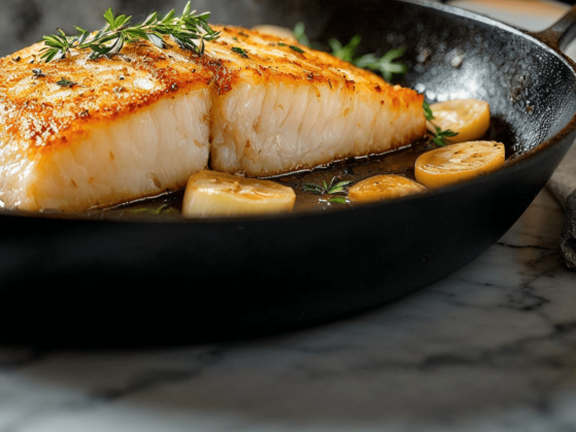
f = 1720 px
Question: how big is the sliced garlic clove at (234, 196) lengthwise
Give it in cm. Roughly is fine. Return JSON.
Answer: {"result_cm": 4}

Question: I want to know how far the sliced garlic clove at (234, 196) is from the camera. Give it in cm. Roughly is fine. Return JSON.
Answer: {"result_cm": 57}

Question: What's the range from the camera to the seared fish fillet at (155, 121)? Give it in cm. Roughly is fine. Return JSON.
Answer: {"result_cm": 60}

